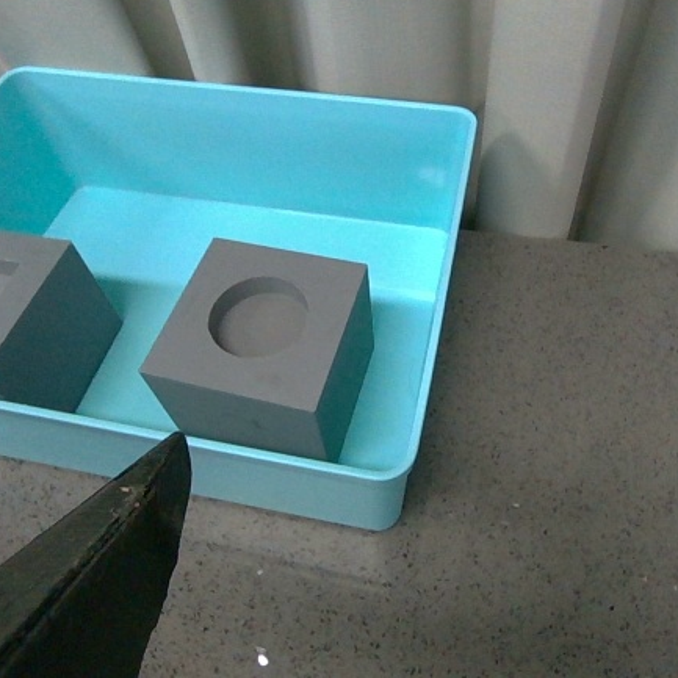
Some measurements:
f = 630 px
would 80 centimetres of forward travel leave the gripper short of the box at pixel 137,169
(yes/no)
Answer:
no
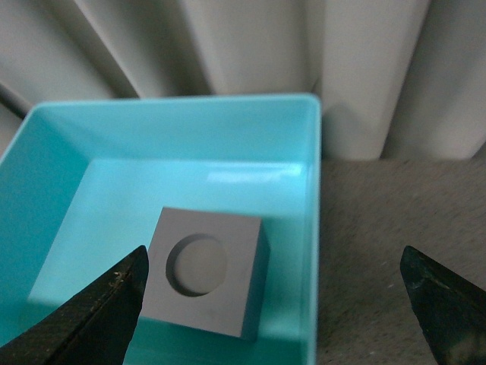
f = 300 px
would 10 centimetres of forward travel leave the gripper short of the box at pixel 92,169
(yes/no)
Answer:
yes
